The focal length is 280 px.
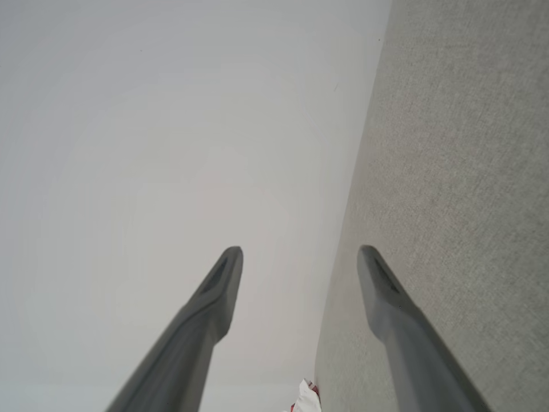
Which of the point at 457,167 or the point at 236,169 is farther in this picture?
the point at 236,169

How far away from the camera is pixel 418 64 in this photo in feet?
0.762

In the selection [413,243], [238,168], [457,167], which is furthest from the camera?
[238,168]

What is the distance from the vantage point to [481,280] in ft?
0.506

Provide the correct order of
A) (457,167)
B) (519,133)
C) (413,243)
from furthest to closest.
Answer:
(413,243) → (457,167) → (519,133)

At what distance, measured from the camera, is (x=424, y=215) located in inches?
8.15

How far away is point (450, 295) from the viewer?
0.580 feet

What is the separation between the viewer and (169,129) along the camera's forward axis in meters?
0.465

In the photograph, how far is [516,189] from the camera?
5.27 inches

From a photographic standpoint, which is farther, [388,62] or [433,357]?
[388,62]

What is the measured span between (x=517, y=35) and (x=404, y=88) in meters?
0.122

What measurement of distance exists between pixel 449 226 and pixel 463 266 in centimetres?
2.7

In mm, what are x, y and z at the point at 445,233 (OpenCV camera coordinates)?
(115, 19, 184)

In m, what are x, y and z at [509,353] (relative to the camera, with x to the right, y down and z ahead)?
(0.121, 0.077, 0.136)

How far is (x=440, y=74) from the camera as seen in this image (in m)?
0.198

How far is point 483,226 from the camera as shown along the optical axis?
0.153 m

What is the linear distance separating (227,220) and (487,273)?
0.433 metres

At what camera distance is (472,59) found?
0.167m

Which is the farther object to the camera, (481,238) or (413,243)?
(413,243)

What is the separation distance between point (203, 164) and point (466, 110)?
403 millimetres

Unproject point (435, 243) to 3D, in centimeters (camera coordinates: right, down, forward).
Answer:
(11.4, 2.7, 19.3)

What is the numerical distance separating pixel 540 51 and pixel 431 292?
0.156m
